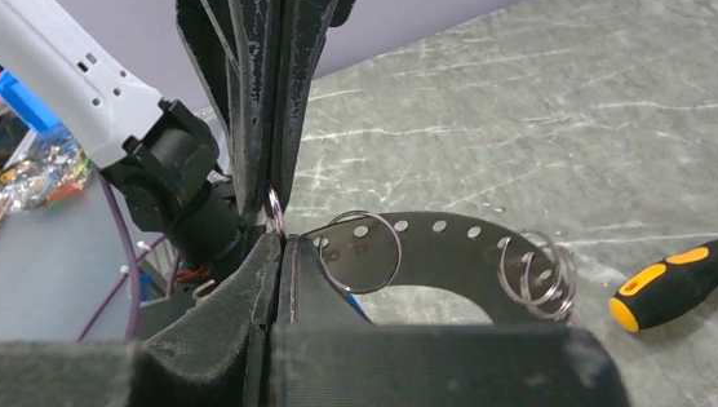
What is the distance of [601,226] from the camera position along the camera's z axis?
15.53 inches

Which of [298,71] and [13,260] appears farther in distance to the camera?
[13,260]

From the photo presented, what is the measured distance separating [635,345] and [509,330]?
33.6cm

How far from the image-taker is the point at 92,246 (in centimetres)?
63.3

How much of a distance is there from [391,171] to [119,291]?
0.296 meters

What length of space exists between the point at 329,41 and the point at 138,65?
25.8cm

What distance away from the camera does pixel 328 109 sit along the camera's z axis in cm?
64.6

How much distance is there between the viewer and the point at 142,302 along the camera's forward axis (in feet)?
1.711

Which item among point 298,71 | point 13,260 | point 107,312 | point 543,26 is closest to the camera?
point 298,71

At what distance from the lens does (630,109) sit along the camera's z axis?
0.459 metres

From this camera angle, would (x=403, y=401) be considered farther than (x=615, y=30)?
No

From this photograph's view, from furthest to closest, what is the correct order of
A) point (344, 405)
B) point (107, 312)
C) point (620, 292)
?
point (107, 312), point (620, 292), point (344, 405)

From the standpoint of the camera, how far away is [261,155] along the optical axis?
142 millimetres

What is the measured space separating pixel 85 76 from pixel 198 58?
0.269m

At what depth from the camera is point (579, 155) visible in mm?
447

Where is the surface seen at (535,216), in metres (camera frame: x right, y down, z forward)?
(0.127, 0.009, 0.422)

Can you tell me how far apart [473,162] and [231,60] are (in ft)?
1.192

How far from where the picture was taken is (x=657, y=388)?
0.311m

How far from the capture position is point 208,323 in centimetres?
8.6

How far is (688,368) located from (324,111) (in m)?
0.441

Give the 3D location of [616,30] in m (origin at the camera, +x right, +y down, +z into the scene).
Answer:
(0.240, -0.163, 0.538)

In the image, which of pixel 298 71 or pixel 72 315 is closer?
pixel 298 71

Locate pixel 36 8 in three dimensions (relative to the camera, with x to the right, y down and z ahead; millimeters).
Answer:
(-227, -137, 369)
